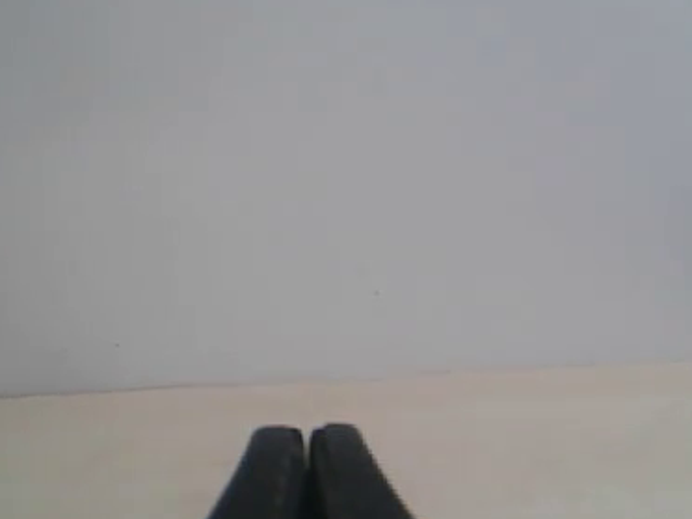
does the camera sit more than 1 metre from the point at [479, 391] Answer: no
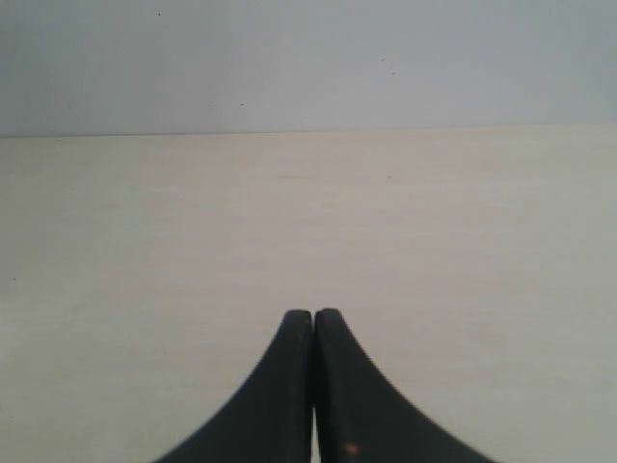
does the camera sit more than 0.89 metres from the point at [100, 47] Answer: no
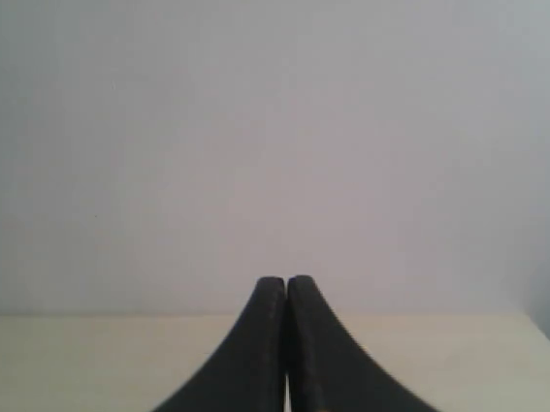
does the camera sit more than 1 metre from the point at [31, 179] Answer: no
